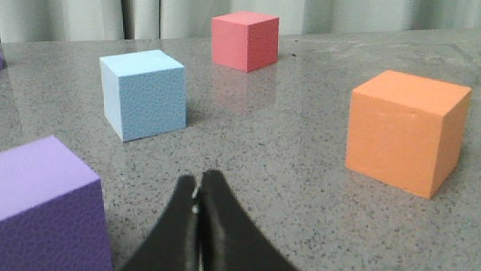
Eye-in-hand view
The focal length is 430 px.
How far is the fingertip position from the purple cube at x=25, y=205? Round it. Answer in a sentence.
The gap between the jaw tips and the purple cube at x=25, y=205 is about 11 cm.
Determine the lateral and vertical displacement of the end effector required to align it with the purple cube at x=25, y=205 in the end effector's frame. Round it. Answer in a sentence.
To line the gripper up with the purple cube at x=25, y=205 in its own frame, it should move 8 cm left and 5 cm down.
